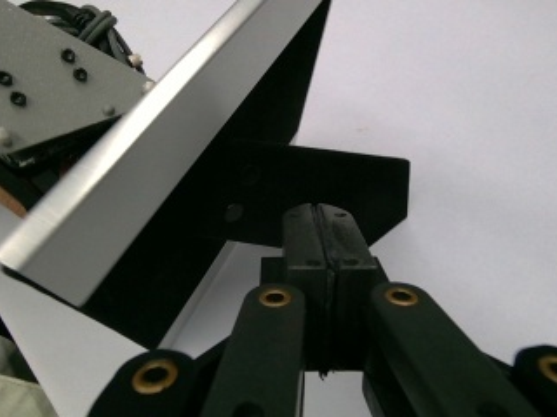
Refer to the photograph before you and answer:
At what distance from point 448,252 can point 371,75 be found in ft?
0.533

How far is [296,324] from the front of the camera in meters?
0.064

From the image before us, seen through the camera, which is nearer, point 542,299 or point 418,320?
point 418,320

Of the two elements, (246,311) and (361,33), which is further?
(361,33)

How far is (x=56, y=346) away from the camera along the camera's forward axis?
0.702 feet

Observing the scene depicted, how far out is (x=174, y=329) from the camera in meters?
0.211

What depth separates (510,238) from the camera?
0.224 meters

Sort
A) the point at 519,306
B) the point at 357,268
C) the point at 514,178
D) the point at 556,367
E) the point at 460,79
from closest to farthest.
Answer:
the point at 556,367
the point at 357,268
the point at 519,306
the point at 514,178
the point at 460,79

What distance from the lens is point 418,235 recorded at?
0.231 meters

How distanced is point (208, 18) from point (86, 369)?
1.066 ft

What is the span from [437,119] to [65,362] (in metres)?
0.289

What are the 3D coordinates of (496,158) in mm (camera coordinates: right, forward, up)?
(149, 255, 34)

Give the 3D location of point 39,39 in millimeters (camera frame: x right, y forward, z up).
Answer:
(-82, 130, 58)

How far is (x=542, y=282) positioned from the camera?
21.0 cm

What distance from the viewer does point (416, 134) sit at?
272 mm

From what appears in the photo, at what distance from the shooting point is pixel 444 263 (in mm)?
220

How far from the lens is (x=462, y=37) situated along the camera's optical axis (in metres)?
0.326

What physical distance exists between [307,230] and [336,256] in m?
0.015

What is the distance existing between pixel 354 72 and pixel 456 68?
0.083 m

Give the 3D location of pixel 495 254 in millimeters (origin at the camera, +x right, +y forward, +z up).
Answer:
(128, 220, -27)

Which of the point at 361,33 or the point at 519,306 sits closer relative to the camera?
the point at 519,306

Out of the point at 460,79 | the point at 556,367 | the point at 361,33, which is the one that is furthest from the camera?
the point at 361,33

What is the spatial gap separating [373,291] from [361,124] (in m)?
0.228
